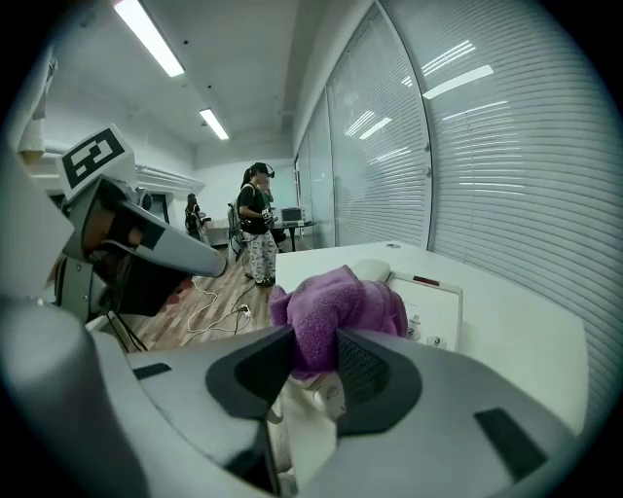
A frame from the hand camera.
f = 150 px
Q: Given the bunched purple cloth at (x=342, y=303) and the spot at pixel (x=212, y=240), return the one closer to the camera.
A: bunched purple cloth at (x=342, y=303)
Q: what depth is the spot at pixel (x=309, y=173) at
Measure in meters. Round it.
A: 2.5
Q: dist the spot at pixel (x=212, y=240) to the spot at pixel (x=225, y=249)? Measure in meters. Round it.
A: 0.6
Q: The spot at pixel (x=225, y=249): more than 9 meters from the lens or not? Return a boolean.
A: False
Q: Guess how far the spot at pixel (x=295, y=192) is from the lens. Measure in meters. Round it.
A: 4.4
Q: Camera-to-spot at pixel (x=208, y=148) range? Measure in meters. Round it.
A: 3.3
Q: Checking: how far is the spot at pixel (x=230, y=126) from my camera right now? Measure in meters. Round it.
A: 3.0
Q: The spot at pixel (x=234, y=185) closer than 7 meters to the lens? Return a boolean.
A: True
